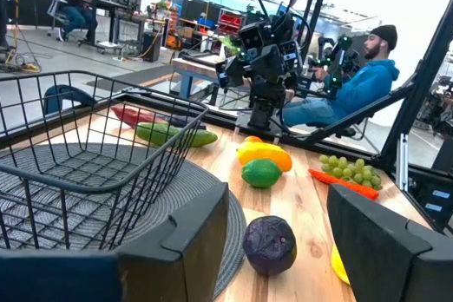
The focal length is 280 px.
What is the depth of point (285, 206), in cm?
46.3
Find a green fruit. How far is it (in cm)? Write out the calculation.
Location: (260, 170)
Opposite edges: (242, 173), (281, 173)
Span in the image = 281 - 242 = 39 px
Real span ≈ 6.8 cm
Depth = focal length × real span / span in the image = 280 × 6.8 / 39 = 48.8 cm
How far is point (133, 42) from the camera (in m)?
4.659
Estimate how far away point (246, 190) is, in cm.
47.9
